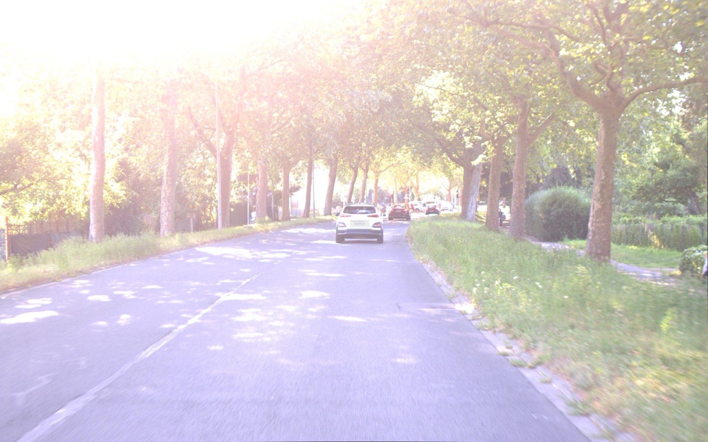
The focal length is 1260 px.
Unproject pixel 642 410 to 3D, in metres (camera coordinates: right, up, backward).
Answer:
(1.98, -1.31, -8.60)

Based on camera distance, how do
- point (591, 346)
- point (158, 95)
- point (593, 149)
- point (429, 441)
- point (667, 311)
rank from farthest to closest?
1. point (593, 149)
2. point (158, 95)
3. point (667, 311)
4. point (591, 346)
5. point (429, 441)

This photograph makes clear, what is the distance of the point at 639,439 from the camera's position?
812cm

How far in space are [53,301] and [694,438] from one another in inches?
552

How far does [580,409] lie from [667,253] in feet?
168

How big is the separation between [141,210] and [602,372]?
5854 centimetres

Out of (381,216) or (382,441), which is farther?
(381,216)

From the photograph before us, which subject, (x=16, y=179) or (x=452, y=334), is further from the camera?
(x=16, y=179)

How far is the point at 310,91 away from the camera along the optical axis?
7124 cm

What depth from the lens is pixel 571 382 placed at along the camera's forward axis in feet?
35.2

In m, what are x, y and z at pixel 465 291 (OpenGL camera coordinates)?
(1.97, -1.30, -21.89)

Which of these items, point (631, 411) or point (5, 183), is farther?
point (5, 183)

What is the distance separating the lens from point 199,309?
60.8ft

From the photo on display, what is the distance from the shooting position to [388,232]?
47757 millimetres

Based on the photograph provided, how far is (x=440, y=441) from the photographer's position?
8341 mm

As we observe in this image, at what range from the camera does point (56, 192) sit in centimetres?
5272

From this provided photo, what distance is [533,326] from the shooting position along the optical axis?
47.3 feet

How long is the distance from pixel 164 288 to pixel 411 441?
14.8m

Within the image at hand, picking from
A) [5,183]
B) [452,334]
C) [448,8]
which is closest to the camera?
[452,334]

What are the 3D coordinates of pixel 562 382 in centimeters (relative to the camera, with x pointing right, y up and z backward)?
(182, -142, -1091)

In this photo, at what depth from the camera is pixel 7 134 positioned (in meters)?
57.5

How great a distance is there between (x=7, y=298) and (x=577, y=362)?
1122cm

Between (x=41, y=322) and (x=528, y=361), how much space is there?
688cm
